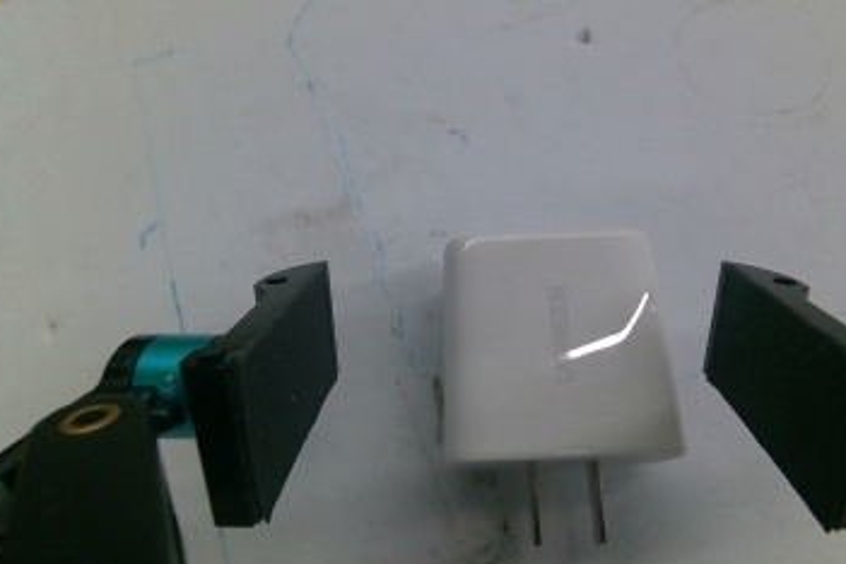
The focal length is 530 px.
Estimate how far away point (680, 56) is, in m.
0.172
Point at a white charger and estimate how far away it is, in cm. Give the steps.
Pixel: (555, 350)
Endpoints: (445, 393), (673, 384)
Apparent span = √((673 − 445)² + (393 − 384)²) = 228 px
Physical span ≈ 4.5 cm
Depth = focal length × physical span ÷ apparent span = 530 × 4.5 ÷ 228 = 10.5 cm
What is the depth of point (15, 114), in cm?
16.8
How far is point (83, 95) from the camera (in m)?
0.170
